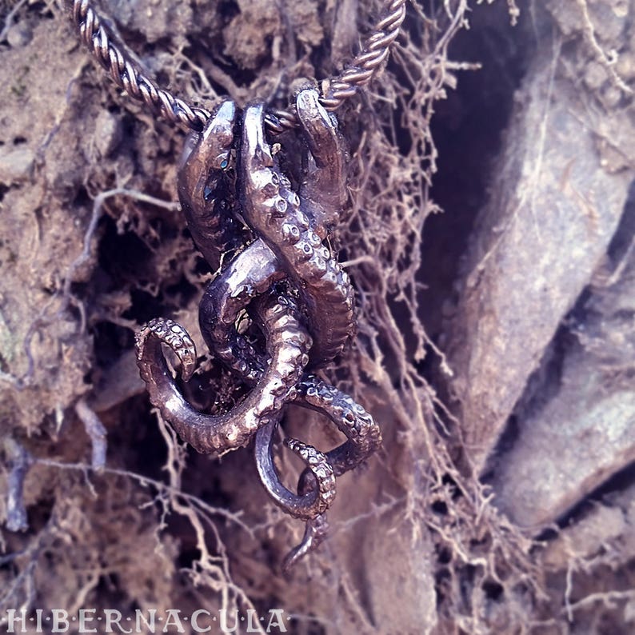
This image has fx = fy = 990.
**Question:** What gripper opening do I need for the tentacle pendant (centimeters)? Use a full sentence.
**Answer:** A gripper closing on the tentacle pendant needs an opening of about 2.6 centimeters.

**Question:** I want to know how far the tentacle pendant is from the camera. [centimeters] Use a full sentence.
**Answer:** The camera depth at the tentacle pendant is 12.1 centimeters.

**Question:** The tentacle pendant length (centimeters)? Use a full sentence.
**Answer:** Lengthwise, the tentacle pendant comes in at around 5.5 centimeters.

